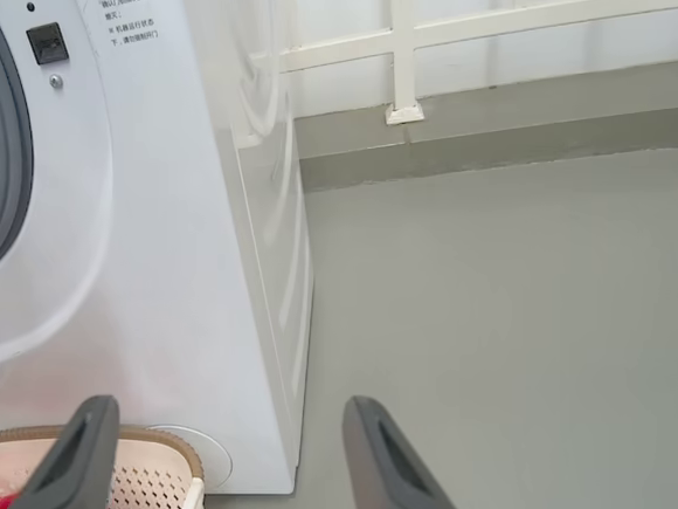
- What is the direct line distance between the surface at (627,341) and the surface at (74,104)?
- 0.650 metres
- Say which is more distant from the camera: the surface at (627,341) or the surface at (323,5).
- the surface at (323,5)
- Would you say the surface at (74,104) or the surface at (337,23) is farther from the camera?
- the surface at (337,23)
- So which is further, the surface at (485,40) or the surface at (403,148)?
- the surface at (485,40)
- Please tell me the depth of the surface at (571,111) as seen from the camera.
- 1.193 metres
